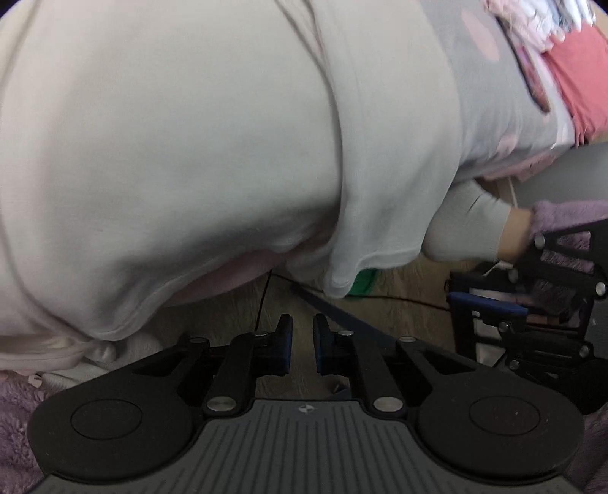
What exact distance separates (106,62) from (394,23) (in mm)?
151

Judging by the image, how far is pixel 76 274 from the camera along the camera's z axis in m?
0.08

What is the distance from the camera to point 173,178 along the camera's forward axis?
0.08m

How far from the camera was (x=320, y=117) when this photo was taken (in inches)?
4.10

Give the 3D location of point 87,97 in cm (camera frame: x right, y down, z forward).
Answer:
(-7.4, -5.3, 6.4)

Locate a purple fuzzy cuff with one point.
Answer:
(566, 213)

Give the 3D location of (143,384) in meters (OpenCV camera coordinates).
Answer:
(-0.044, 0.035, 0.062)

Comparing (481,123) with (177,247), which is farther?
(481,123)

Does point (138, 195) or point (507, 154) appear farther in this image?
point (507, 154)

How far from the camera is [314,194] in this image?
0.378ft

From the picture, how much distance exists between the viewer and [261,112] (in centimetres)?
9.1

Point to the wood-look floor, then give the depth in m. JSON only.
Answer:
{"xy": [399, 277], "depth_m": 0.734}

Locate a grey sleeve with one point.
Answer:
(467, 225)

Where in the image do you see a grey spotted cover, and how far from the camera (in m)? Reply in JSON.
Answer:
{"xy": [490, 98], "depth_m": 0.170}

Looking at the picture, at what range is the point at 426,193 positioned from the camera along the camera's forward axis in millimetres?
152

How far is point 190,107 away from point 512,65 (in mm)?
355

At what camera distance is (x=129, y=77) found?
7.0 cm

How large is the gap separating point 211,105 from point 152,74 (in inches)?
1.04

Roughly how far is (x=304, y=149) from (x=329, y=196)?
25mm

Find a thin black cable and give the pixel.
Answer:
(262,300)

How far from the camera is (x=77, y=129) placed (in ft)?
0.21

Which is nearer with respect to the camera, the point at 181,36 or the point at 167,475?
the point at 167,475
